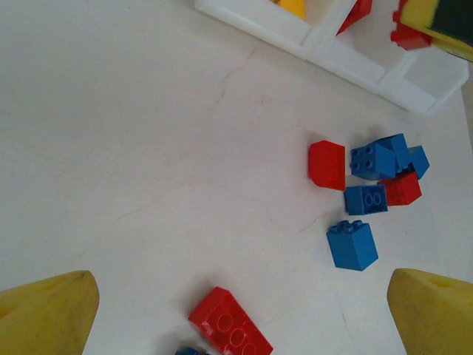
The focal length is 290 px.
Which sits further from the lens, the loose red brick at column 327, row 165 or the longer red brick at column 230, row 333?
the loose red brick
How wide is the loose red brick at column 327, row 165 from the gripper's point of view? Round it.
4cm
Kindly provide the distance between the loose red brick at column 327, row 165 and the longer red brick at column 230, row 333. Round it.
17cm
